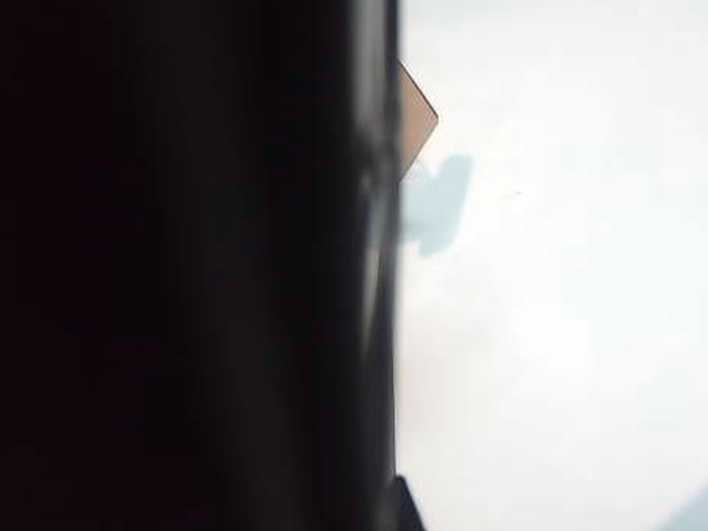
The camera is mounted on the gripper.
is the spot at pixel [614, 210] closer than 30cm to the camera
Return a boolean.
False
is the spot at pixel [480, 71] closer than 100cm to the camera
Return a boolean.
True
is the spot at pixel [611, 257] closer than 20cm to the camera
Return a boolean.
False
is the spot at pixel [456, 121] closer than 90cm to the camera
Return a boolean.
True
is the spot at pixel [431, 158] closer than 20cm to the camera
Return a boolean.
False
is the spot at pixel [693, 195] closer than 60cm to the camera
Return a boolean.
True
